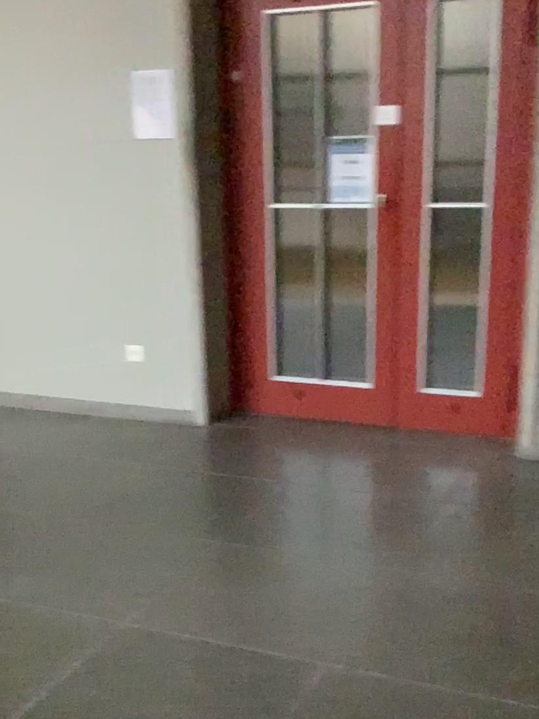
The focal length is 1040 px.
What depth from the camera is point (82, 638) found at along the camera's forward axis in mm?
3114

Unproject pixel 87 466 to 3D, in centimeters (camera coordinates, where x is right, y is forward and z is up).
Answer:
(-82, 466, -48)

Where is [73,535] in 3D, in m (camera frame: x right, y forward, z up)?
(-0.74, 3.89, -0.67)

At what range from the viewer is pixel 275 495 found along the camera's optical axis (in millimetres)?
4273

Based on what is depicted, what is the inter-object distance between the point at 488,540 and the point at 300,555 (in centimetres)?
69

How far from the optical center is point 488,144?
469 centimetres

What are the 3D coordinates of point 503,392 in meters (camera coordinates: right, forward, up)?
(1.08, 4.87, -0.15)

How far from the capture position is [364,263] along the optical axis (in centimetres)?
506

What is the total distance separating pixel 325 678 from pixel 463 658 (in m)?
0.41

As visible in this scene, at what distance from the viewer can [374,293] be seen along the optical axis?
5026 millimetres

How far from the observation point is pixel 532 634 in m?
3.09

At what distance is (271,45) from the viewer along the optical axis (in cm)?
503

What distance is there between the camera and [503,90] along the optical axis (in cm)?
458

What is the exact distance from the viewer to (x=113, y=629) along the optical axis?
10.4 ft
